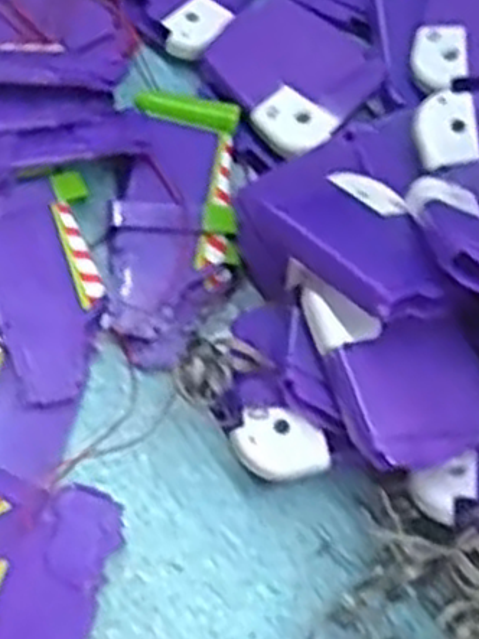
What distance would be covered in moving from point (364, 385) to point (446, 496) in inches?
1.68

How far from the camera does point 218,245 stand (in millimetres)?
349

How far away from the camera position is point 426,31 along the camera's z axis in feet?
1.207

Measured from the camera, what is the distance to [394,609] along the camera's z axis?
1.063 ft

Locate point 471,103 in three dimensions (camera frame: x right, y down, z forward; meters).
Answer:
(0.079, -0.074, 0.347)

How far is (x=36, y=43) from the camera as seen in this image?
363 mm

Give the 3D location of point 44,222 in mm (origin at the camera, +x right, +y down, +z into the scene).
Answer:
(-68, -33, 346)

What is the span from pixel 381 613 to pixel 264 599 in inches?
1.40

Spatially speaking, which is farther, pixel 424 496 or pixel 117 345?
pixel 117 345

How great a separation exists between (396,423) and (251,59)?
162 millimetres

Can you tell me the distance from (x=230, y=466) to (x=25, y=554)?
0.073m

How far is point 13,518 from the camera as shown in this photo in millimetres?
305

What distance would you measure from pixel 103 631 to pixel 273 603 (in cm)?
5.3

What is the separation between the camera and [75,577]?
30.0 centimetres

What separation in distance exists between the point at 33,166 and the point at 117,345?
67 millimetres

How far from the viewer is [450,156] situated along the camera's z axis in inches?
13.46

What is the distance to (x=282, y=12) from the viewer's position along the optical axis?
0.387 m

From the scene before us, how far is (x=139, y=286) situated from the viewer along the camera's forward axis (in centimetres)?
34.0

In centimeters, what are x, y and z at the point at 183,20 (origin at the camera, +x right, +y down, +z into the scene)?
(-2.1, -11.4, 37.8)
